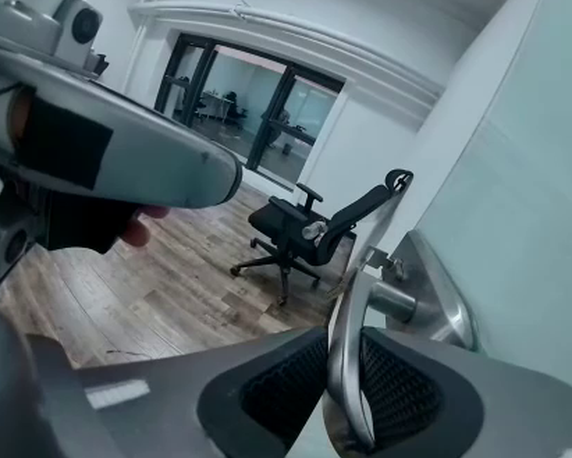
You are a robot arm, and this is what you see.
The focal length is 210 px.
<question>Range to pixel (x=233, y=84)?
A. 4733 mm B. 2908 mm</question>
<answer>B. 2908 mm</answer>
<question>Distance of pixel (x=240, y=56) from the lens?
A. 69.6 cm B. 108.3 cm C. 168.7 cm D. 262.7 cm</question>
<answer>D. 262.7 cm</answer>
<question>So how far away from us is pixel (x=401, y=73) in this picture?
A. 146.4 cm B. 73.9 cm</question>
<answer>A. 146.4 cm</answer>
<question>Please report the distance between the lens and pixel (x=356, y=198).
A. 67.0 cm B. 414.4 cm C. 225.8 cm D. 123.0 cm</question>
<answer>C. 225.8 cm</answer>
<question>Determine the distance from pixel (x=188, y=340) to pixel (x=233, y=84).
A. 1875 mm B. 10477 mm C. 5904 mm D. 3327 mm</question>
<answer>D. 3327 mm</answer>
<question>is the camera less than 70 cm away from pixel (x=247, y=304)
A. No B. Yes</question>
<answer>A. No</answer>
